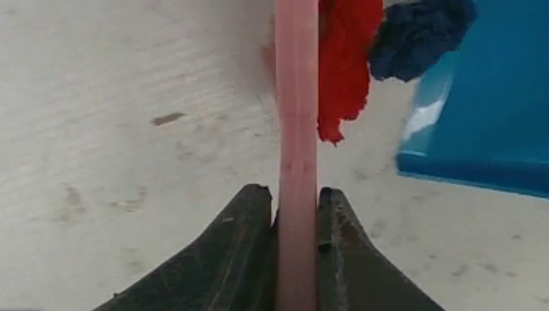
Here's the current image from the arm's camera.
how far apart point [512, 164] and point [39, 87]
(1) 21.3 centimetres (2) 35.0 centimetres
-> 1
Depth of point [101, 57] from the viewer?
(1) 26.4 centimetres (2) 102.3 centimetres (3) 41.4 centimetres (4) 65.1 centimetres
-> 1
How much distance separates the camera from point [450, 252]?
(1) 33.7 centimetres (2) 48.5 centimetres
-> 1
